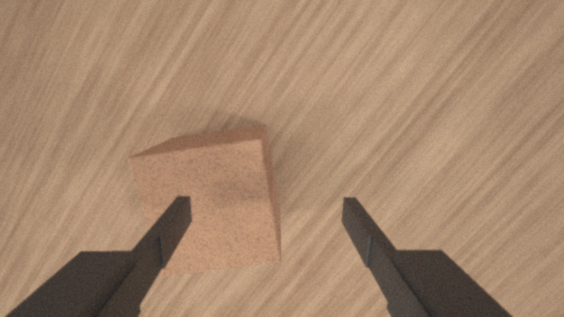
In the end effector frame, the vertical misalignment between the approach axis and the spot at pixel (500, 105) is two inches up.
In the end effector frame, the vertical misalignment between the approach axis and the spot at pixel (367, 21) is four inches up.
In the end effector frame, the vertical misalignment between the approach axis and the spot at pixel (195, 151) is one inch up.
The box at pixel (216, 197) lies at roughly six inches from the camera.
